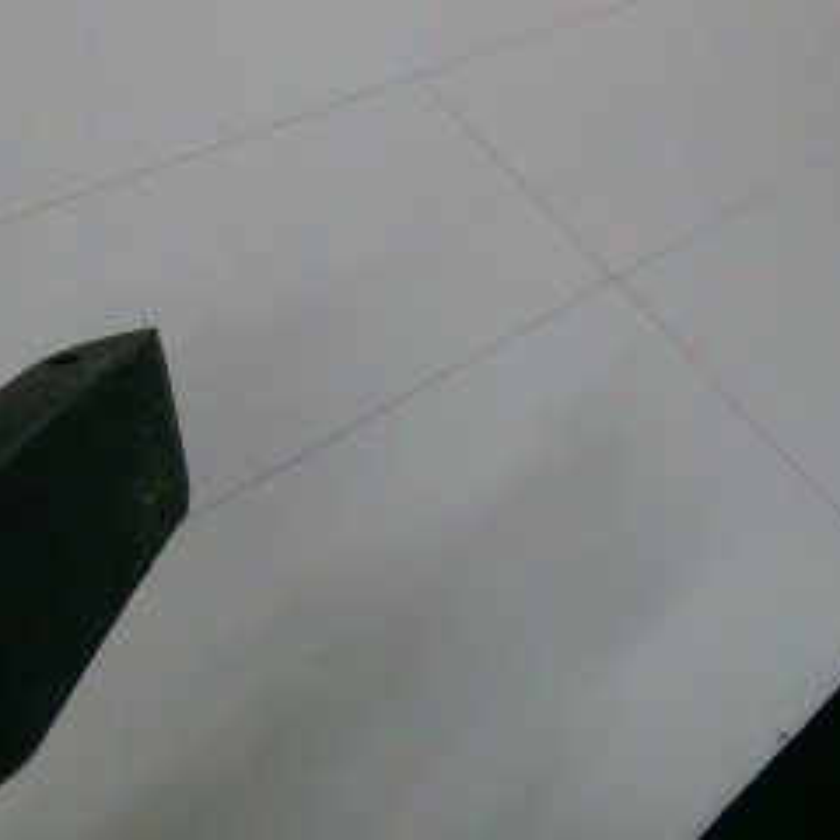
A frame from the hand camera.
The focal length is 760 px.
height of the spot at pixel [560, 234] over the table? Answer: Its height is 0 millimetres.
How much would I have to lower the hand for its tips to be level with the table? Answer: The drop is 64 millimetres.
